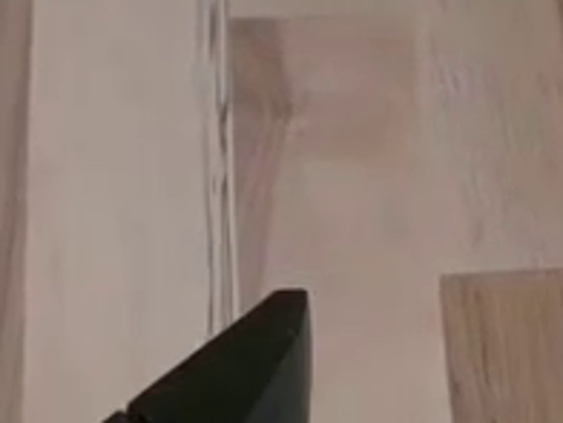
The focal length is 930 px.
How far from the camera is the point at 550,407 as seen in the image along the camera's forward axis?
201 millimetres

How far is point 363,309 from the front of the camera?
205 millimetres

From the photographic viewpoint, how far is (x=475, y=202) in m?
0.213

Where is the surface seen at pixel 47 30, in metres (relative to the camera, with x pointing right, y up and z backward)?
(-0.053, 0.042, -0.220)

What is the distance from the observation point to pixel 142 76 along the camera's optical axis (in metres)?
0.218

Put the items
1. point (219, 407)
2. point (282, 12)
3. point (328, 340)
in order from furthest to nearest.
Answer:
point (282, 12), point (328, 340), point (219, 407)

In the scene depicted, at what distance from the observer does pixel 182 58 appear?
220 mm

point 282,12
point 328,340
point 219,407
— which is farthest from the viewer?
point 282,12

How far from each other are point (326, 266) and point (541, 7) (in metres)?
0.086

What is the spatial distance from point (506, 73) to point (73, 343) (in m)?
0.117

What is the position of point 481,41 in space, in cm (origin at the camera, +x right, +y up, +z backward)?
(4.9, 4.2, -22.5)

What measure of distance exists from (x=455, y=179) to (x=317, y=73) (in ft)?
0.134

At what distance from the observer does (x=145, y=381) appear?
0.654 feet

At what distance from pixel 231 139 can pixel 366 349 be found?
56 millimetres

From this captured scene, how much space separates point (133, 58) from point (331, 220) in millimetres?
59

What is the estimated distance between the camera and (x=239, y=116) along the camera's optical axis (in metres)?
0.217

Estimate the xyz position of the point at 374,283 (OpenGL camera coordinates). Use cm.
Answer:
(2.1, -1.6, -20.7)

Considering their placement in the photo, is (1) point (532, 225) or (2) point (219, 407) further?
(1) point (532, 225)

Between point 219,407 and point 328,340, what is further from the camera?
point 328,340

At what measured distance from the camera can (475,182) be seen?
0.215 metres

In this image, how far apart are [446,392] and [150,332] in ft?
0.211

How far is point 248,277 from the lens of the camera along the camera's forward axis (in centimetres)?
20.6
